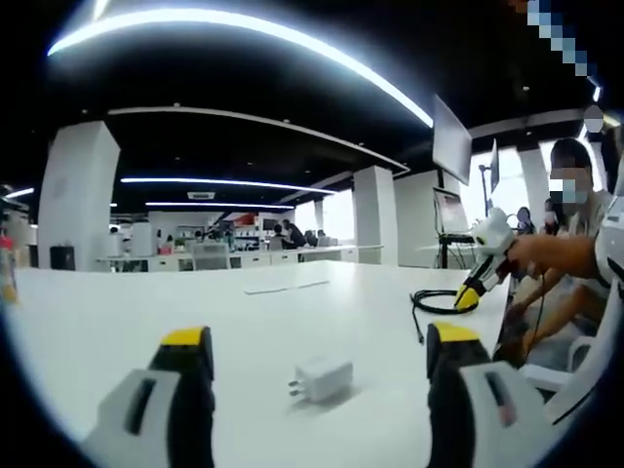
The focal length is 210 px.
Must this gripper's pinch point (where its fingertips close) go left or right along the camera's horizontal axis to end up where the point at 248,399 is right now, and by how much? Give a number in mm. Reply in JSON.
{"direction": "left", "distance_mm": 63}

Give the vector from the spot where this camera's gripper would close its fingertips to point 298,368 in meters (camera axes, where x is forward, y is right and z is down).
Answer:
(0.039, -0.014, 0.076)

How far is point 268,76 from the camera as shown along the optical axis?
192.2cm

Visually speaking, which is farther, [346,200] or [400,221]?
[346,200]

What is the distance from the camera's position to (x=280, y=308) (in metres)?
0.442

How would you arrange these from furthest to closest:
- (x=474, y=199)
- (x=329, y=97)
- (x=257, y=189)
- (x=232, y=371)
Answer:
(x=257, y=189) → (x=474, y=199) → (x=329, y=97) → (x=232, y=371)

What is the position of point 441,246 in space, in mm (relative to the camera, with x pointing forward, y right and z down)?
(1002, 703, 70)

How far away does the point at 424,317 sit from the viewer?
321mm

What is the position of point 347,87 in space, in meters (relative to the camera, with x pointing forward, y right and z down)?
(2.251, 0.426, -1.989)

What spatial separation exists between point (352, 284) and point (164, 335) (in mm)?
565

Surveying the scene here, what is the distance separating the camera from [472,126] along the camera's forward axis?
104.12 inches

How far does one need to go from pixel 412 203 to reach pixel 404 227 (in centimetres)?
71.4

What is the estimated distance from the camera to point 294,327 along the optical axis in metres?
0.336

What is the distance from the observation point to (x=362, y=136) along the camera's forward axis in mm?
3542

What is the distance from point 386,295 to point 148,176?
553.2 cm

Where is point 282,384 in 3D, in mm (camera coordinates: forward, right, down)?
(173, -36, 160)

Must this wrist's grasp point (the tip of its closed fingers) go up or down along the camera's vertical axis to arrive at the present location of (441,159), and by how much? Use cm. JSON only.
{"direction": "up", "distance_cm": 39.2}

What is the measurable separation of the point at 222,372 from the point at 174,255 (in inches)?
93.89

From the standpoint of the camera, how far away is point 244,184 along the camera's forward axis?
5.556 meters

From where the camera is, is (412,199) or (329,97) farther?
(412,199)

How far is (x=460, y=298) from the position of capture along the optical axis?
301mm

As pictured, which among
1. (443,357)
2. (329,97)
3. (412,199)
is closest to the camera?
(443,357)

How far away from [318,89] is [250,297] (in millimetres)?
2756

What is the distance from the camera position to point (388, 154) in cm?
422.2

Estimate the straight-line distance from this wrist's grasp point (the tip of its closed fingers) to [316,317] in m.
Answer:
0.282

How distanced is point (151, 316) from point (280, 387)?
34.8cm
